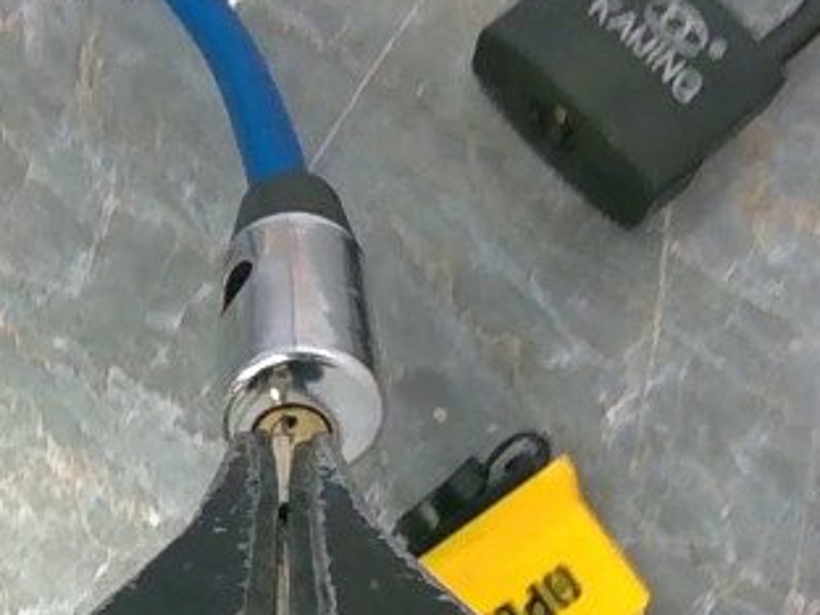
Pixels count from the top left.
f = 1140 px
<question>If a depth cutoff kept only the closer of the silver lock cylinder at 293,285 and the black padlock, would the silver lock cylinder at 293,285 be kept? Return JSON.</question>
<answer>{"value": "yes"}</answer>
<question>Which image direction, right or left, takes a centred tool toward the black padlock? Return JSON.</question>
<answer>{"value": "right"}</answer>
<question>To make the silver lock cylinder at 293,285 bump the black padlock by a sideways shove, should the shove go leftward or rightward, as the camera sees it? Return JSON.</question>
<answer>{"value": "rightward"}</answer>
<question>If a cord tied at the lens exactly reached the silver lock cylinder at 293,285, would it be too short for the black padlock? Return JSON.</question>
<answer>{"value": "yes"}</answer>
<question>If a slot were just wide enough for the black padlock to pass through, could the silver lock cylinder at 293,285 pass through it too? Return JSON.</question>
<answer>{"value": "yes"}</answer>
